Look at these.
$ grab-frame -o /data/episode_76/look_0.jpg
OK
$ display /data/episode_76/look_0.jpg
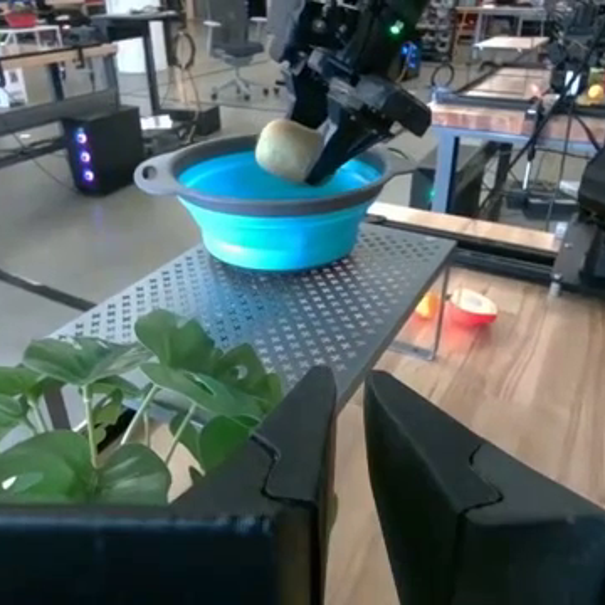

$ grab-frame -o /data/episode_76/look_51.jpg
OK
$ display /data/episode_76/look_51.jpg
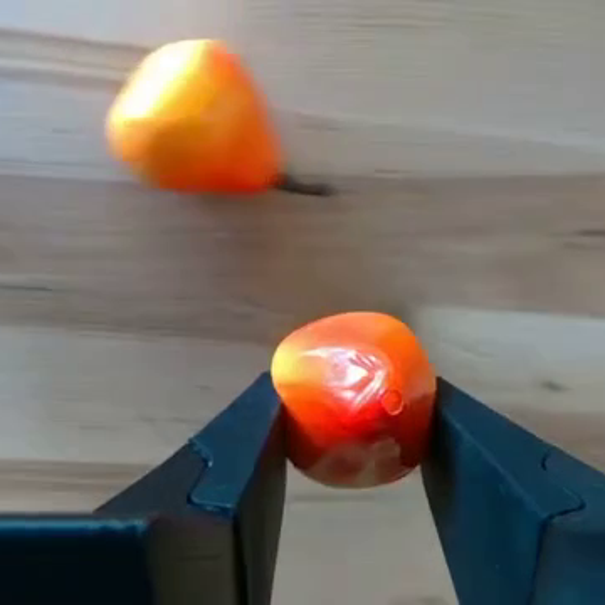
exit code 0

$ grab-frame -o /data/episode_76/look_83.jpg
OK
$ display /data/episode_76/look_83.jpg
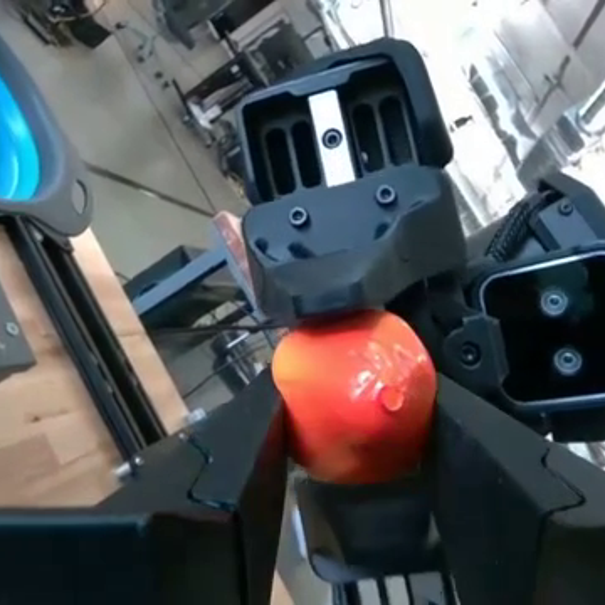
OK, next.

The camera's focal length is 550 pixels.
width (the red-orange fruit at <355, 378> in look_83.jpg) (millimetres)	26
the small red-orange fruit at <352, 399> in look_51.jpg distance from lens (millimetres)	78
